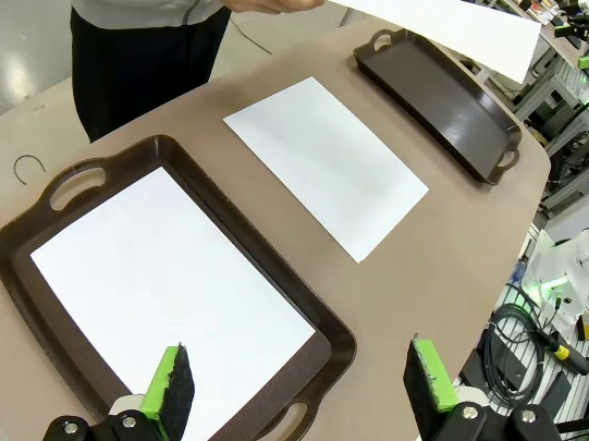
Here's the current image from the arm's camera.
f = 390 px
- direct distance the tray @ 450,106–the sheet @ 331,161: 15 inches.
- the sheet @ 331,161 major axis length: 11 inches.
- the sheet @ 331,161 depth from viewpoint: 24 inches.
